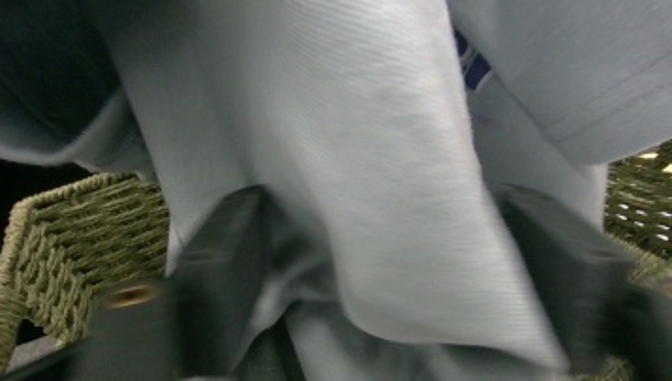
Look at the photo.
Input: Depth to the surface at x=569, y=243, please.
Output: Around 2.6 in.
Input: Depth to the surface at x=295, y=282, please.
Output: Around 4.2 in.
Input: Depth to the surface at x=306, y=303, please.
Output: Around 4.4 in.
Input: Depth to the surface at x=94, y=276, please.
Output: Around 12.1 in.
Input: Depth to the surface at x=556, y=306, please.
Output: Around 2.7 in.
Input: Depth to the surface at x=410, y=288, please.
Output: Around 2.8 in.
